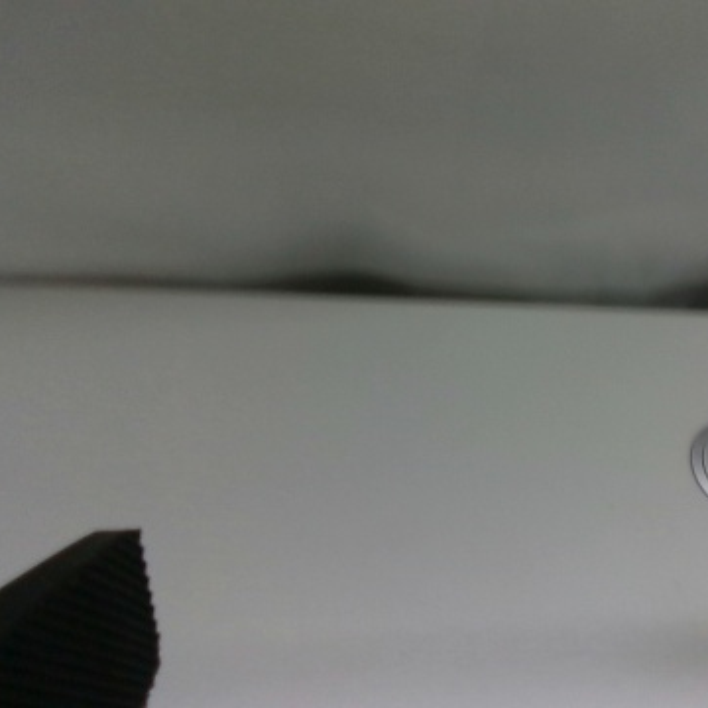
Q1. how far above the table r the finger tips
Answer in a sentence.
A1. I'd estimate 11.1 inches.

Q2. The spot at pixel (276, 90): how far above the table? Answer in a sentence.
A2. It's 5.5 inches up.

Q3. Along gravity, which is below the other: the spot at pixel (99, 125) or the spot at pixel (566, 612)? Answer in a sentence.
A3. It's the spot at pixel (566, 612).

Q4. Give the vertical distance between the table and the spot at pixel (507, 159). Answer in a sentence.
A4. It's 3.9 inches up.

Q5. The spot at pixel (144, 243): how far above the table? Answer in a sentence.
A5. It's 1.6 inches up.

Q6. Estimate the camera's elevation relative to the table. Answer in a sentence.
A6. The camera is at 15.5 inches.

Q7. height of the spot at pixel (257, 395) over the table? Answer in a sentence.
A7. Its height is 0.0 inches.

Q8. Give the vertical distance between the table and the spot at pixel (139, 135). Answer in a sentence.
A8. It's 4.5 inches up.

